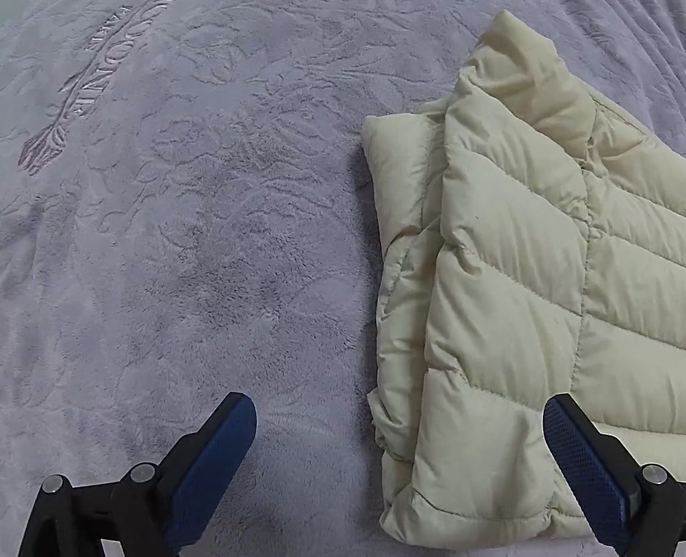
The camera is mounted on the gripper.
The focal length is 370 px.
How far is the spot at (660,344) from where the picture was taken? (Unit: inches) Depth: 5 in.
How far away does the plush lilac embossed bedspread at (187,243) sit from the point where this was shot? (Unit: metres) It's 0.17 m away.
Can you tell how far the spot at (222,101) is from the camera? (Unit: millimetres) Its depth is about 193 mm.
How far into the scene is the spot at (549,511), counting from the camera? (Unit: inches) Roughly 4 in from the viewpoint.
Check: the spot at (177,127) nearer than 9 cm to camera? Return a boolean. False
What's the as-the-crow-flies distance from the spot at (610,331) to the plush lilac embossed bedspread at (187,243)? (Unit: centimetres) Approximately 20 cm.
